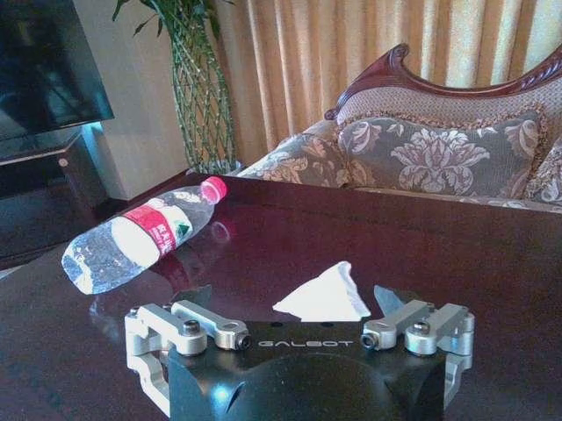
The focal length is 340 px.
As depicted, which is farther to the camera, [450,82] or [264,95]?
[264,95]

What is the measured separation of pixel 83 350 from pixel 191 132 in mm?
1779

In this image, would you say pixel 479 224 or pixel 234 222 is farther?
pixel 234 222

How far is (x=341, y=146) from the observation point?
1.396m

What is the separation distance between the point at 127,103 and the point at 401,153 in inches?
76.98

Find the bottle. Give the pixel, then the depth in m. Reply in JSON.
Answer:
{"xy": [141, 243], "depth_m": 0.344}

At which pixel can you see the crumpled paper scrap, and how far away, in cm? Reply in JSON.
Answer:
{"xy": [324, 296], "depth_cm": 26.6}

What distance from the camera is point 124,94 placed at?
7.746ft

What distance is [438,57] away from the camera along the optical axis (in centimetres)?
181.4

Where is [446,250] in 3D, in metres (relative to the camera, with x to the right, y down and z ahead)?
(0.163, 0.037, 0.329)

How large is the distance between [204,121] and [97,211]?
2.971 ft

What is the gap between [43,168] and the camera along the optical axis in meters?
1.853

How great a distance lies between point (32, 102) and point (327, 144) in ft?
5.085

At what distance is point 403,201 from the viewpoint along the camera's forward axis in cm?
42.5

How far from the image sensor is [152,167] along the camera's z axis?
263.4 centimetres

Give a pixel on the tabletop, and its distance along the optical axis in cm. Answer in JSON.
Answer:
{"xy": [421, 246], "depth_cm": 33.9}

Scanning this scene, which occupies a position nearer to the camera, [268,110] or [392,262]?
[392,262]

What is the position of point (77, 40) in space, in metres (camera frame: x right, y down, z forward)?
(-1.067, -0.918, 1.823)

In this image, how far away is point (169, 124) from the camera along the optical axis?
270.8cm

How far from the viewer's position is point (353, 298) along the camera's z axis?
258 millimetres
